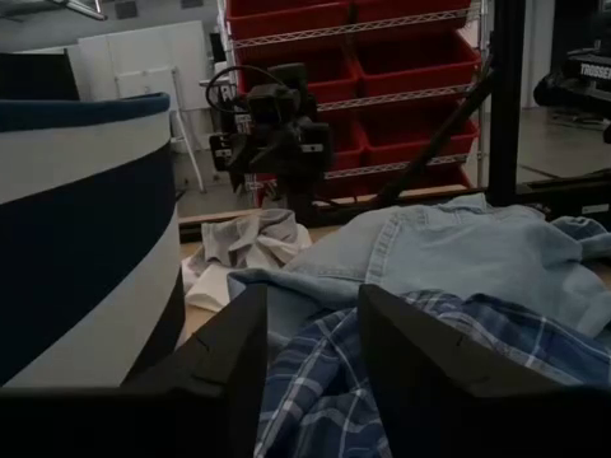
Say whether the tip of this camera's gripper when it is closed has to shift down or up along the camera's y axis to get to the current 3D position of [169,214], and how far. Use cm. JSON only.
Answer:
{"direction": "up", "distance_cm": 3.1}

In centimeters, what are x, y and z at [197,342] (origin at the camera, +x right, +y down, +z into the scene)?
(-1.9, 2.0, 7.1)

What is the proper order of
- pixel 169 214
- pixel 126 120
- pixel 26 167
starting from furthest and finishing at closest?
pixel 169 214, pixel 126 120, pixel 26 167

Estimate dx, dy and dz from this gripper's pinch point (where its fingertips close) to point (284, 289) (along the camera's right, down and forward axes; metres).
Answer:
(-0.024, 0.038, 0.288)

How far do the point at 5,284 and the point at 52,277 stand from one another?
0.076 feet

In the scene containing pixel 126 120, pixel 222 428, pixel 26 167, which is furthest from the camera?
pixel 126 120

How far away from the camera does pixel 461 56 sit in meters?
2.09

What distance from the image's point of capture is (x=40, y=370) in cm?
16.4

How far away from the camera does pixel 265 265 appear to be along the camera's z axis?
1.900 feet

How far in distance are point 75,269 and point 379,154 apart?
195.5 cm

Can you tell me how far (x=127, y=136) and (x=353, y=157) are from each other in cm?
187.6

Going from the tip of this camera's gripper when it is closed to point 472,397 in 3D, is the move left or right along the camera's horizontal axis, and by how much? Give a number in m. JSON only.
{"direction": "right", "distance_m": 0.020}

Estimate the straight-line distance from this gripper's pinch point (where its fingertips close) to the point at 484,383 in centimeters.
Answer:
5.4

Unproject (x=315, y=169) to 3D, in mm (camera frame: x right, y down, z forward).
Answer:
(12, -83, 584)

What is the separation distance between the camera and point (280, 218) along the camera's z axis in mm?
648

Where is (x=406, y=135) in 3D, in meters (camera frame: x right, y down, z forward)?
(0.509, -0.474, 2.127)

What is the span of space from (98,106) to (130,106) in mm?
28

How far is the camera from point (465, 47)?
81.22 inches

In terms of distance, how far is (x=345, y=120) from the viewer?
81.68 inches

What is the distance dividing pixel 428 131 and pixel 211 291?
1.84m

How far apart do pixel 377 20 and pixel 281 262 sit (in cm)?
171.5

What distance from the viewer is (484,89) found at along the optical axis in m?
0.74

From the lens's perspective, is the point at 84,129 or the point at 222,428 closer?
the point at 222,428

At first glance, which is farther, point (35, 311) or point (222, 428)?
point (35, 311)

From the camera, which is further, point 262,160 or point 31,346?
point 262,160

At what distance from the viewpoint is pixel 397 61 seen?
208.7 cm

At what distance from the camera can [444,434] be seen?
66mm
